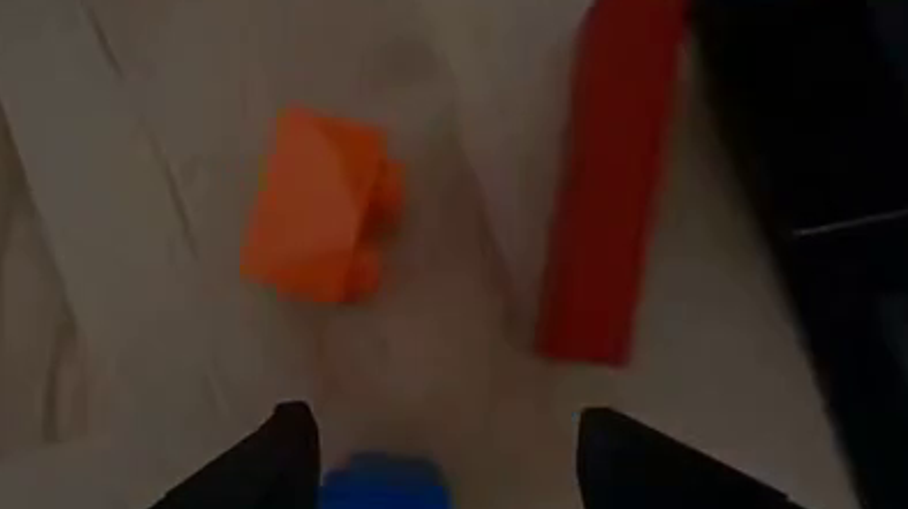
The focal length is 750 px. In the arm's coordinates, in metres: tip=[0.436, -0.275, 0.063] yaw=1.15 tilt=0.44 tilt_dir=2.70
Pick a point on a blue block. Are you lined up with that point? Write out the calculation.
Blue block: pixel (383, 496)
Going straight down, the gripper lands at: (436, 427)
Gap right in the image ≈ -0.012 m
Gap up in the image ≈ -0.011 m
Image right, in the arm's axes = (cos(yaw), sin(yaw)) = (cos(1.15), sin(1.15)) = (0.408, 0.913)
Image up, in the arm's axes = (-sin(yaw), cos(yaw)) = (-0.913, 0.408)
Move = gap right · image right + gap up · image up = -0.012 · (0.408, 0.913) + (-0.011) · (-0.913, 0.408) = (0.005, -0.015) m
Target = tip + move = (0.436, -0.275) + (0.005, -0.015) = (0.441, -0.290) m
Distance to move = √(0.005² + (-0.015)²) = 0.016 m
Lined up (within 0.02 m)? 0.016 < 0.02, so yes
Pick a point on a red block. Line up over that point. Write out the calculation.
Red block: pixel (625, 72)
Going straight down, the gripper lands at: (436, 427)
Gap right in the image ≈ 0.036 m
Gap up in the image ≈ 0.070 m
Image right, in the arm's axes = (cos(yaw), sin(yaw)) = (cos(1.15), sin(1.15)) = (0.408, 0.913)
Image up, in the arm's axes = (-sin(yaw), cos(yaw)) = (-0.913, 0.408)
Move = gap right · image right + gap up · image up = 0.036 · (0.408, 0.913) + 0.070 · (-0.913, 0.408) = (-0.049, 0.061) m
Target = tip + move = (0.436, -0.275) + (-0.049, 0.061) = (0.387, -0.214) m
Distance to move = √((-0.049)² + 0.061²) = 0.078 m
Lined up before moving (within 0.02 m)? 0.078 ≥ 0.02, so no
